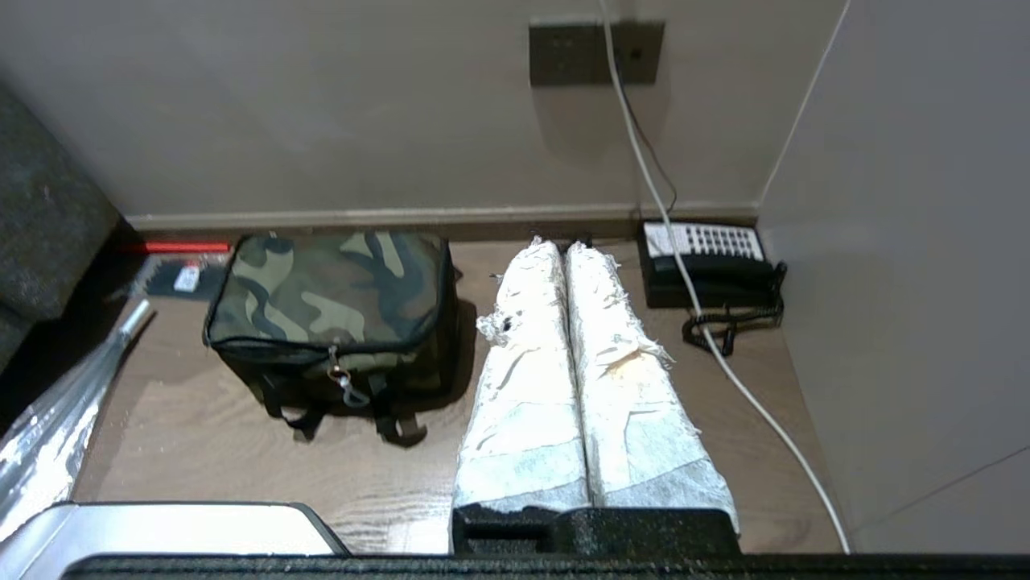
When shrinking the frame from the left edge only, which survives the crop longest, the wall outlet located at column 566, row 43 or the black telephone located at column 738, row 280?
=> The black telephone.
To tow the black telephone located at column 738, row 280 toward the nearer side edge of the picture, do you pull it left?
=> No.
